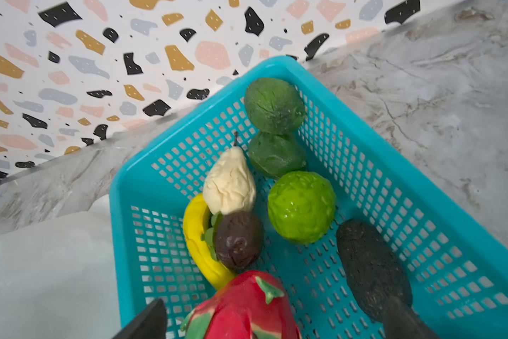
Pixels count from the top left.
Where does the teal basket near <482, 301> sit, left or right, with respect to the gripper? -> right
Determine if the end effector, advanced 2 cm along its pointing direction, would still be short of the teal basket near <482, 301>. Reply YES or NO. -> YES
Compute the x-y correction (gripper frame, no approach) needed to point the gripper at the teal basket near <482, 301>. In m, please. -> right: 0.141 / down: 0.056
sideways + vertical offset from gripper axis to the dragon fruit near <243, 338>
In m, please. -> left: 0.020 / down: 0.081
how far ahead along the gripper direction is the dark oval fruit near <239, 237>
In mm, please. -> 133
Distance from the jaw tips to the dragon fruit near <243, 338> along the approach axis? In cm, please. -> 3.8
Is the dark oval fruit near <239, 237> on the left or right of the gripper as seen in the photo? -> left
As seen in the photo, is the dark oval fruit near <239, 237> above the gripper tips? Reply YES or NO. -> YES
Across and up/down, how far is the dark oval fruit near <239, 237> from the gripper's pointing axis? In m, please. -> left: 0.035 / down: 0.079
